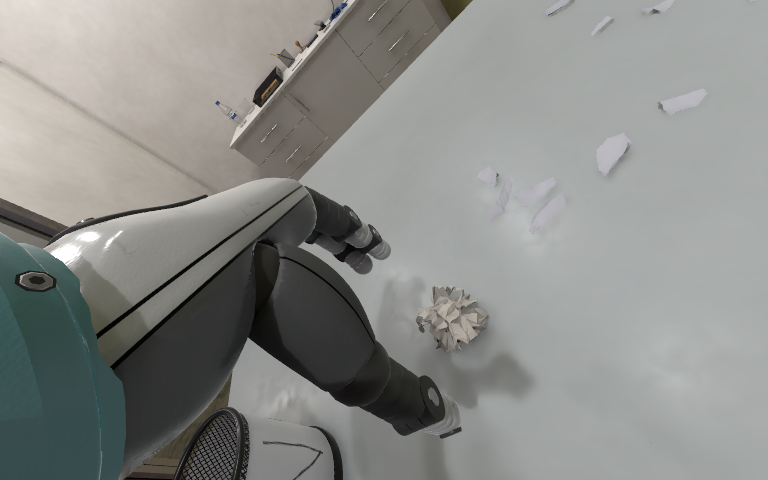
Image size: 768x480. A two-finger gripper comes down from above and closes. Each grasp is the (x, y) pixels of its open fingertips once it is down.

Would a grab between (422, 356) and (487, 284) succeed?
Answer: Yes

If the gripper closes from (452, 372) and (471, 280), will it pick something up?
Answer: Yes

